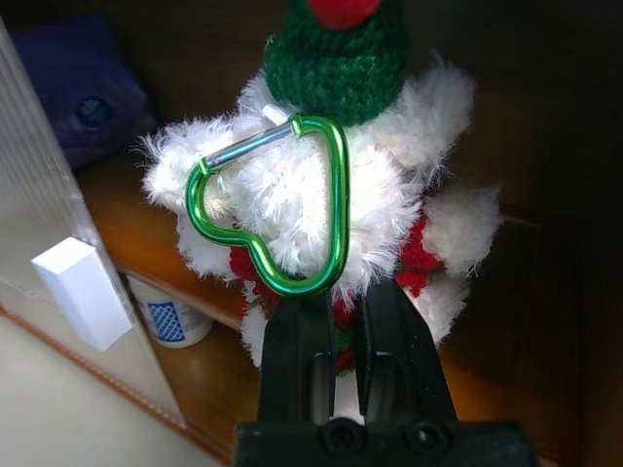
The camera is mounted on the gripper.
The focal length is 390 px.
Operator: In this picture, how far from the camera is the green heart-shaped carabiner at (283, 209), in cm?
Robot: Approx. 8.4 cm
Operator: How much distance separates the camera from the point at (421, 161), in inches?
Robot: Approx. 3.5 in
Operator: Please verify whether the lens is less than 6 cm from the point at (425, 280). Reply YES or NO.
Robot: NO
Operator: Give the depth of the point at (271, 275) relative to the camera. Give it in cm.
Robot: Approx. 8.1 cm
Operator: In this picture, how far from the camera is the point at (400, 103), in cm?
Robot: Approx. 8.6 cm
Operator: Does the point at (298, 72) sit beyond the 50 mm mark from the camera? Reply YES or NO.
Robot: YES
